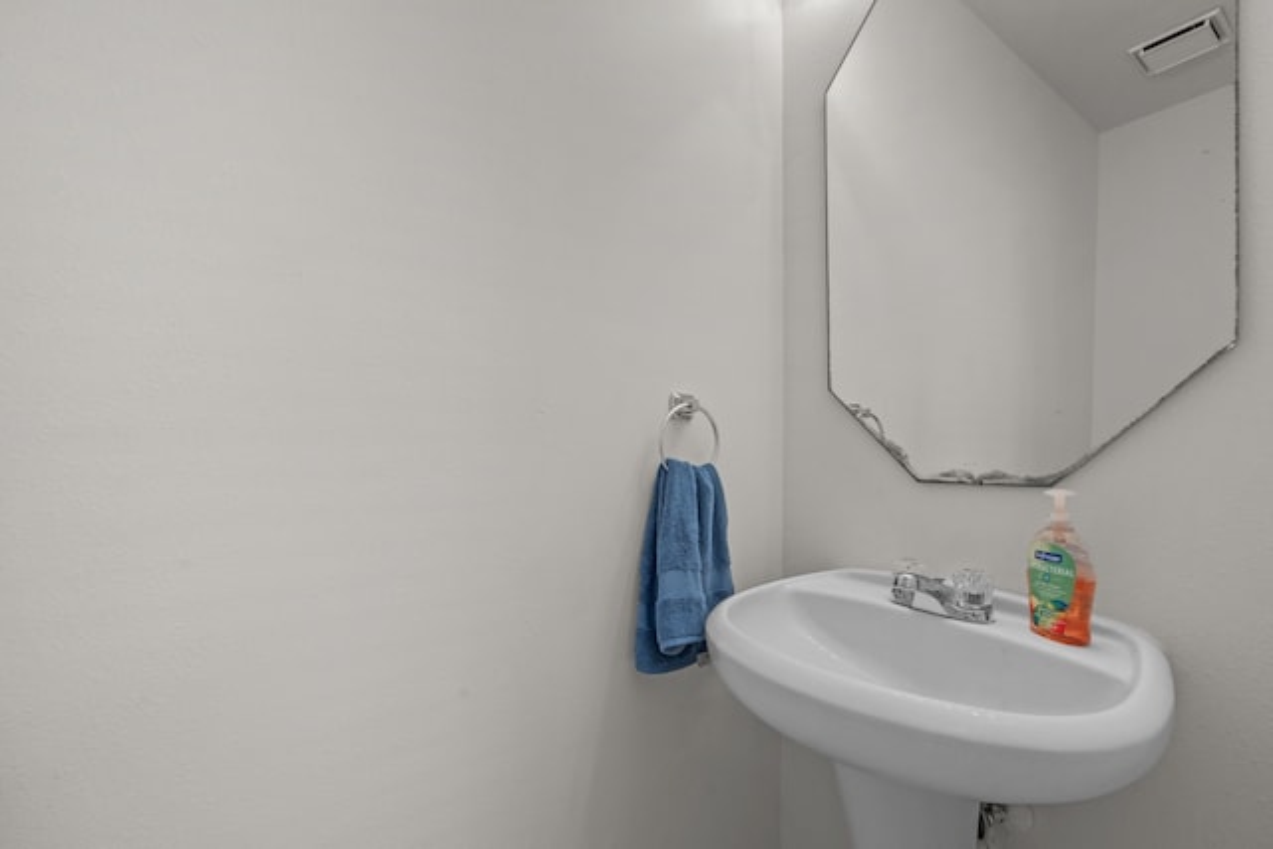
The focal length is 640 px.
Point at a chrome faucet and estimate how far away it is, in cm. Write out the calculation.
Location: (947, 591)
Endpoints: (894, 579), (993, 603)
Size in pixels = √((993 − 894)² + (603 − 579)²) = 102 px
Real size ≈ 14.5 cm
Distance = focal length × real size ÷ size in pixels = 640 × 14.5 ÷ 102 = 91.0 cm
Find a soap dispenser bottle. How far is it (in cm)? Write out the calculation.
Location: (1061, 579)
Endpoints: (1055, 490), (1065, 641)
Size in pixels = √((1065 − 1055)² + (641 − 490)²) = 151 px
Real size ≈ 19.2 cm
Distance = focal length × real size ÷ size in pixels = 640 × 19.2 ÷ 151 = 81.4 cm
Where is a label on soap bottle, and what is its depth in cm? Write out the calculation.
Location: (1051, 585)
Endpoints: (1051, 543), (1051, 631)
Size in pixels = 631 − 543 = 88 px
Real size ≈ 11.2 cm
Distance = focal length × real size ÷ size in pixels = 640 × 11.2 ÷ 88 = 81.5 cm
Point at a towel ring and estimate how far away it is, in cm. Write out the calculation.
Location: (685, 414)
Endpoints: (665, 468), (687, 392)
Size in pixels = √((687 − 665)² + (468 − 392)²) = 79 px
Real size ≈ 12.9 cm
Distance = focal length × real size ÷ size in pixels = 640 × 12.9 ÷ 79 = 104.5 cm
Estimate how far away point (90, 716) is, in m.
0.61
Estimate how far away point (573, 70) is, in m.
0.94
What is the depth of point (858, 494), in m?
1.13
